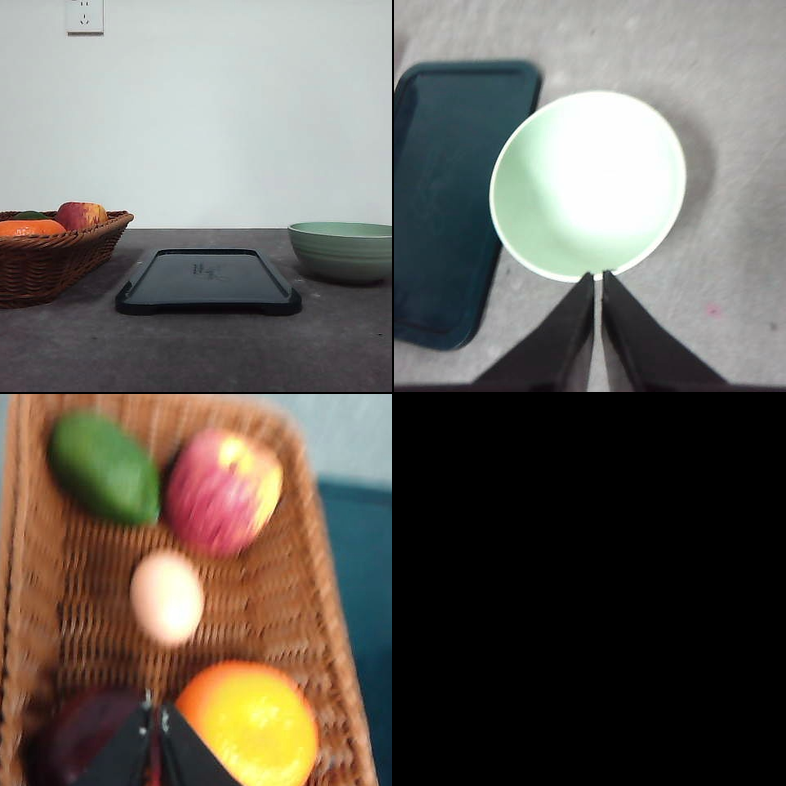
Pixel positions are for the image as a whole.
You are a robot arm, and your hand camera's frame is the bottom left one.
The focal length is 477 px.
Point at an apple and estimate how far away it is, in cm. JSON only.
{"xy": [223, 491], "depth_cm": 28.2}
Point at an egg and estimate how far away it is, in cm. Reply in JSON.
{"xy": [168, 596], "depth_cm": 28.1}
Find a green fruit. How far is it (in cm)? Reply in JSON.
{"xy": [102, 466], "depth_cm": 28.7}
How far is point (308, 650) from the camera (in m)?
0.29
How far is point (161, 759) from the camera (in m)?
0.11
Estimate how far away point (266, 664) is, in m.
0.31
